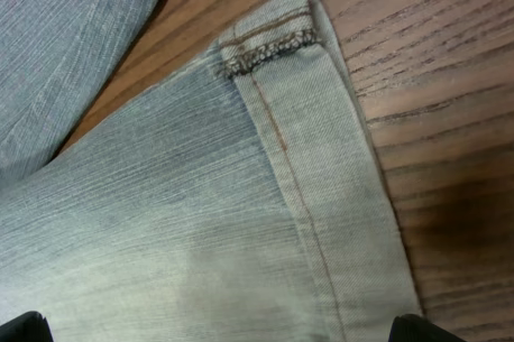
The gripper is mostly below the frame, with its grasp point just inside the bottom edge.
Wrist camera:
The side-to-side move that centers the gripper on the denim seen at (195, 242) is 0.4 inches left.
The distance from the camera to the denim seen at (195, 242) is 6.4 inches.
